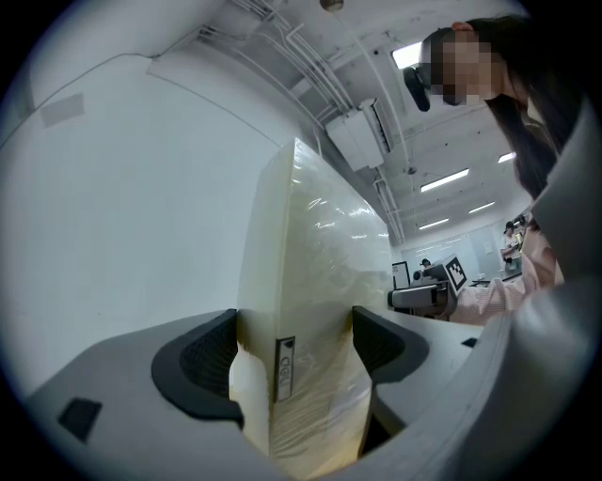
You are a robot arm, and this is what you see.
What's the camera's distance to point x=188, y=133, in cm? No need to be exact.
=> 46 centimeters
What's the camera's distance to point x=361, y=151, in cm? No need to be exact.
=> 180 centimeters
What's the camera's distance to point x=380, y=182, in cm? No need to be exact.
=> 250 centimeters
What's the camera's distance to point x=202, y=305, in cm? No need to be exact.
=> 39 centimeters
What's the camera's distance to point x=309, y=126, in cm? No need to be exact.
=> 170 centimeters
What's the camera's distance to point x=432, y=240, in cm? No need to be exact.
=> 499 centimeters
